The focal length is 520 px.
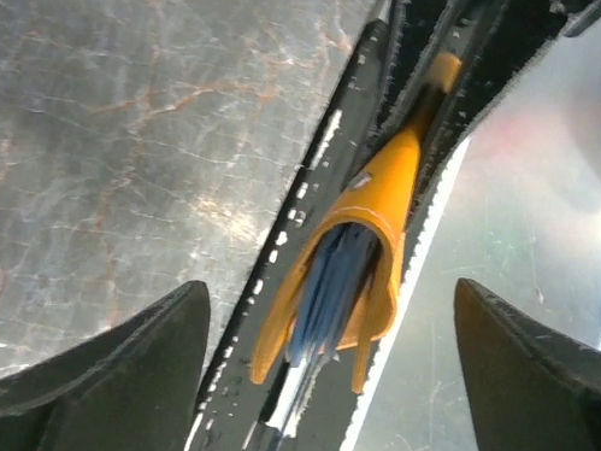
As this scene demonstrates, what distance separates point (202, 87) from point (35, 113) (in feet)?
0.28

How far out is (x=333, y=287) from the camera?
128 mm

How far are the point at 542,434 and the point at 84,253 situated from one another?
0.23 m

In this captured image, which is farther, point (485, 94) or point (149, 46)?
point (149, 46)

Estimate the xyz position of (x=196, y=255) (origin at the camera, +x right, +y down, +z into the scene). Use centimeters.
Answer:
(-5.7, 1.6, 29.3)

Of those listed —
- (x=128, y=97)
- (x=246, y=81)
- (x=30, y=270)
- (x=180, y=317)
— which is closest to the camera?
(x=180, y=317)

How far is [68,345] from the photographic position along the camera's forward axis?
257 millimetres

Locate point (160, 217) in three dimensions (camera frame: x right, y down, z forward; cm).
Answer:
(-7.3, -0.4, 28.1)

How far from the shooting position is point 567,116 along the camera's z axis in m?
0.52

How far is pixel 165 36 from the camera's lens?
10.88 inches

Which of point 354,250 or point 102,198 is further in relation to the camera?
point 102,198

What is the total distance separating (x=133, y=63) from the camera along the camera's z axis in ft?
0.88

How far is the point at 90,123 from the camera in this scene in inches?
10.15

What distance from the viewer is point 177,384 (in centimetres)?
11.4

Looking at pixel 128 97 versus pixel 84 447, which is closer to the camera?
pixel 84 447

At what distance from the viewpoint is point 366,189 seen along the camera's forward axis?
12.0 cm

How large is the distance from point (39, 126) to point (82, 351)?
18.4cm

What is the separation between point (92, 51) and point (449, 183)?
27.7cm

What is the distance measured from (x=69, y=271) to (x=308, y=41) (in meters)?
0.20

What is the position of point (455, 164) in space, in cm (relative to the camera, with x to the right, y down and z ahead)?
(12.8, -5.0, 41.9)

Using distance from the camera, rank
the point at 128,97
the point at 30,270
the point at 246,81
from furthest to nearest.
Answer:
the point at 246,81 > the point at 128,97 > the point at 30,270

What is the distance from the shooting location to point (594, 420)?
0.06m

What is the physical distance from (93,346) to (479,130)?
403 millimetres
